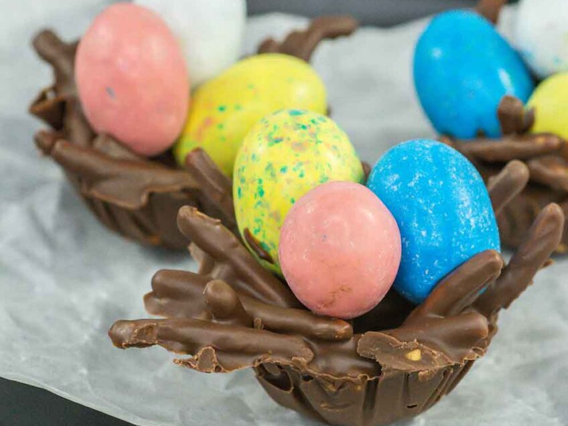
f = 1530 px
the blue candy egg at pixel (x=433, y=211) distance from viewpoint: 232mm
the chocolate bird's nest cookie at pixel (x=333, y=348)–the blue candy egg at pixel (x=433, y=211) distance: 26mm
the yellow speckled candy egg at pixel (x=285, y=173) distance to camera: 238mm
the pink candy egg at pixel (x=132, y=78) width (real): 19mm
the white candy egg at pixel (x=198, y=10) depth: 282mm
